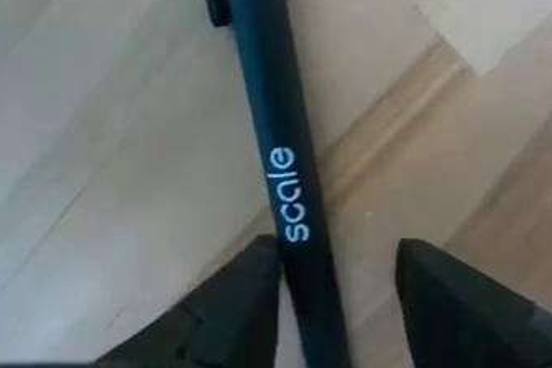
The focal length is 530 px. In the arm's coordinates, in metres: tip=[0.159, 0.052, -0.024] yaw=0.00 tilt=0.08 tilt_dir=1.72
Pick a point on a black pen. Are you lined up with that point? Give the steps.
Black pen: at (271, 132)
Where the gripper would land: (350, 263)
Offset right in the picture ≈ -0.014 m
Offset up in the picture ≈ 0.030 m
Picture right, in the arm's axes = (cos(yaw), sin(yaw)) = (cos(0.00), sin(0.00)) = (1.000, 0.000)
Picture up, in the arm's axes = (-sin(yaw), cos(yaw)) = (0.000, 1.000)
Move = offset right * picture right + offset up * picture up = -0.014 * (1.000, 0.000) + 0.030 * (0.000, 1.000) = (-0.014, 0.030) m
Target = tip + move = (0.159, 0.052) + (-0.014, 0.030) = (0.145, 0.082) m
Distance to move = sqrt((-0.014)^2 + 0.030^2) = 0.033 m
Lined up (within 0.02 m)? 0.033 >= 0.02, so no
